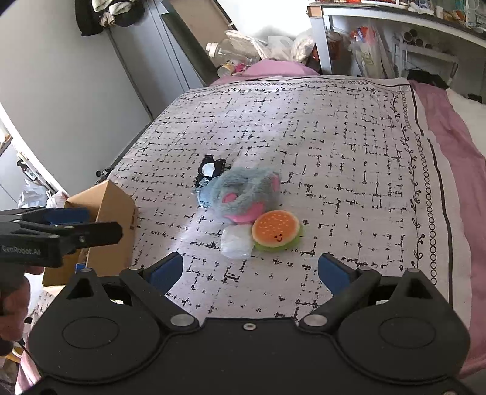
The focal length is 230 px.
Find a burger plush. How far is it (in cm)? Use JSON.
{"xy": [276, 232], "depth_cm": 27.3}
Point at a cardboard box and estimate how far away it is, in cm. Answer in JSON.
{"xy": [114, 212], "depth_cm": 34.3}
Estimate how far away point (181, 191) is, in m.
0.429
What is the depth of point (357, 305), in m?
0.064
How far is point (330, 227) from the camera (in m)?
0.289
